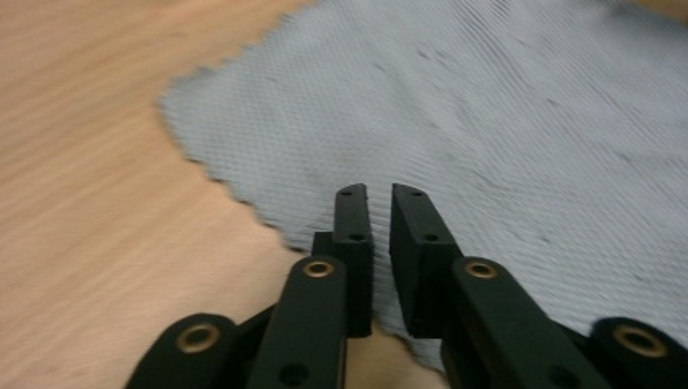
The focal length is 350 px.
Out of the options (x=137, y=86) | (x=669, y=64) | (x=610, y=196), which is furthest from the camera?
(x=669, y=64)

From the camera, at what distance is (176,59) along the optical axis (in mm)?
161

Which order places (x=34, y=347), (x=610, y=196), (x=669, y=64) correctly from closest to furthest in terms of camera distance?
(x=34, y=347) < (x=610, y=196) < (x=669, y=64)

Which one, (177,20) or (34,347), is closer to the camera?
(34,347)

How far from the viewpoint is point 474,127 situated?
143mm

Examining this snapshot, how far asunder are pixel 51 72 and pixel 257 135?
99 mm

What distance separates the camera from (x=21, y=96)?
0.144 metres

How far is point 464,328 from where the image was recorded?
0.213ft

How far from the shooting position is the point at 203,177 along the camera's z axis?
12.9 cm

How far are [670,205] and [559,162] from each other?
0.123 feet

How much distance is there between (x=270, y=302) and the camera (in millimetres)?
109

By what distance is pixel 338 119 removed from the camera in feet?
0.453

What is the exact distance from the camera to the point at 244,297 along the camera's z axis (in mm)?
109

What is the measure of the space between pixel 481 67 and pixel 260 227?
130mm

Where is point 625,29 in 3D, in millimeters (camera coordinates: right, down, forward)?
(152, -89, 189)

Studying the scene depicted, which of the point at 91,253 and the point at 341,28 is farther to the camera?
the point at 341,28

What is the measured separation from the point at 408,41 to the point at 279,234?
12.4 centimetres

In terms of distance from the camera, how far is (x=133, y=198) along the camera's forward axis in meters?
0.123

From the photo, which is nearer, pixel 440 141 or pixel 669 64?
pixel 440 141

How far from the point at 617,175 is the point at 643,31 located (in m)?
0.115

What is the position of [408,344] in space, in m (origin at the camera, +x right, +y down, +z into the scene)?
(0.019, 0.044, 0.103)

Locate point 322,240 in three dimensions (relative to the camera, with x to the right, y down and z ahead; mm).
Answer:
(-5, 11, 87)

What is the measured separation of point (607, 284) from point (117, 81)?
19.6 centimetres
